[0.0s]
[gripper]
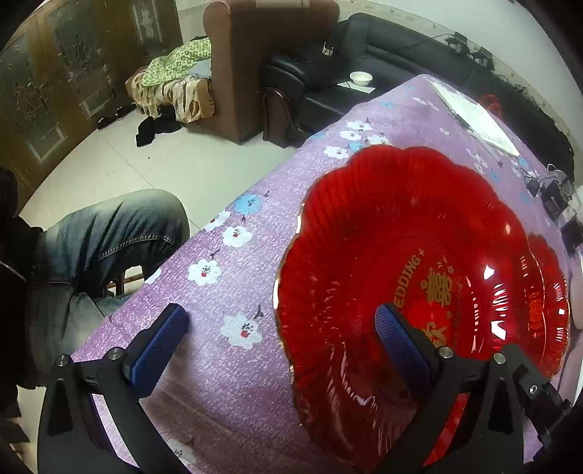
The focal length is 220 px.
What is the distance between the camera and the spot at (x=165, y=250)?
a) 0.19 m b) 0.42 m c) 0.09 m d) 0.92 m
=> b)
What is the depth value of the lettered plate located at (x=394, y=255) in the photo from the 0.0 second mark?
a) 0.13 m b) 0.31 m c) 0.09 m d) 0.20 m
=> a)
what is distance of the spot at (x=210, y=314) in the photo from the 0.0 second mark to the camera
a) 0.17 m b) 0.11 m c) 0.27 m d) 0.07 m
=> b)
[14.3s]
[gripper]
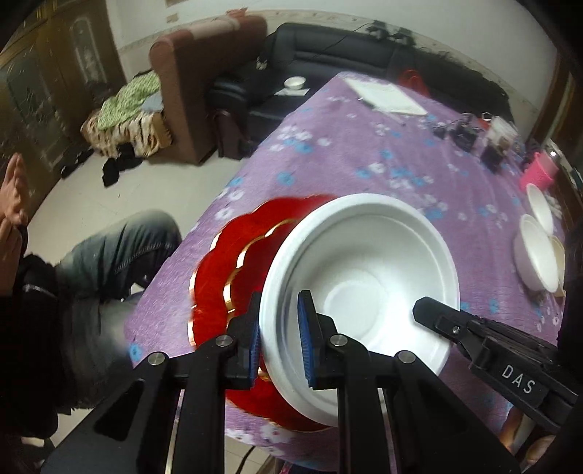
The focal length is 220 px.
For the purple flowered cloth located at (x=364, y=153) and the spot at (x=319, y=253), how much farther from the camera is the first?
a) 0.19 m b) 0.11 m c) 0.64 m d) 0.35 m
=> a)
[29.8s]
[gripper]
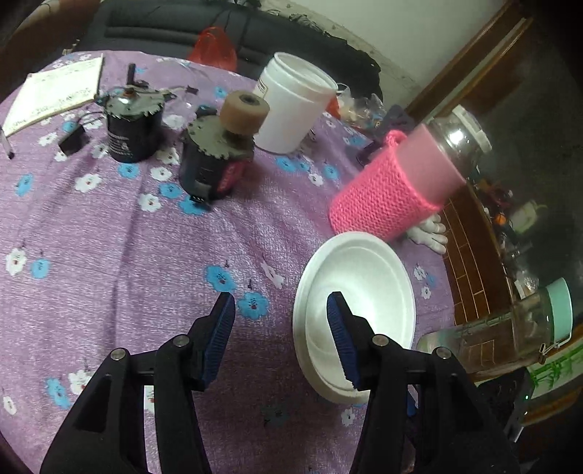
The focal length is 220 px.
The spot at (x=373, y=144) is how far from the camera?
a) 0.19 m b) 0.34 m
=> b)
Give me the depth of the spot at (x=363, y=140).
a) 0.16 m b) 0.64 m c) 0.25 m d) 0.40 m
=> d)
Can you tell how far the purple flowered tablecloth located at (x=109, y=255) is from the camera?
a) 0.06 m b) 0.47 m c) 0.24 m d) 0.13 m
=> d)
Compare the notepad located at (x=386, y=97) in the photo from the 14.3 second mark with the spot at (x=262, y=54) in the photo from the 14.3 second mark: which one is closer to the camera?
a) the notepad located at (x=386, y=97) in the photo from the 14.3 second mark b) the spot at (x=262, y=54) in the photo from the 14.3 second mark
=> a)
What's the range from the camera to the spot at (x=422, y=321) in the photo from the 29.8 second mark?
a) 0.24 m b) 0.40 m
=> a)
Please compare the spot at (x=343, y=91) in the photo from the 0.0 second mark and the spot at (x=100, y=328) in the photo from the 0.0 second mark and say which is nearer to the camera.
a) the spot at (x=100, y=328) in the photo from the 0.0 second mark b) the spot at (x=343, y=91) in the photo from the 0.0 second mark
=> a)
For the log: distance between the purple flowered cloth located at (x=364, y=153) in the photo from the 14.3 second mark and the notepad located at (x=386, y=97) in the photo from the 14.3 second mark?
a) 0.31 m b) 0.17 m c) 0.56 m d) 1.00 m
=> a)
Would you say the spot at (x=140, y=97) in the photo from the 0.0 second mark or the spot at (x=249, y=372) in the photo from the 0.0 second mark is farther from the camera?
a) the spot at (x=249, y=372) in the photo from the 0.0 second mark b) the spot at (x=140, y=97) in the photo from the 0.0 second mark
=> b)
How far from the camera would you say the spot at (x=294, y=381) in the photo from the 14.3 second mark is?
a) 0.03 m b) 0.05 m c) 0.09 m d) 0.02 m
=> c)
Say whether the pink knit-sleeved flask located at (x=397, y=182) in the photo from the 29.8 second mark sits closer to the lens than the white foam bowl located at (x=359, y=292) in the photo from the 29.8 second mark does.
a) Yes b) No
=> a)
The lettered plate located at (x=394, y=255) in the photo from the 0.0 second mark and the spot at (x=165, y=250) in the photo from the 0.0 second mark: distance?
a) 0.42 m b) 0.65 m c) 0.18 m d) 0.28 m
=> a)
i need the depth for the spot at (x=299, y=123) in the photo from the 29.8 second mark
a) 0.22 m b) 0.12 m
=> a)
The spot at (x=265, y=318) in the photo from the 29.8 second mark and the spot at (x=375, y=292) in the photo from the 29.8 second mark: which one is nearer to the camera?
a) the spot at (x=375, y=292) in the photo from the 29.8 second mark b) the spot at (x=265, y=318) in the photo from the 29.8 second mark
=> b)
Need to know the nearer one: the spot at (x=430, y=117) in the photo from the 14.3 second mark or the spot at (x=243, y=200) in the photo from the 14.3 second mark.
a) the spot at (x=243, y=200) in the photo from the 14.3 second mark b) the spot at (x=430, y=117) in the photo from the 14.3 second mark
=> a)
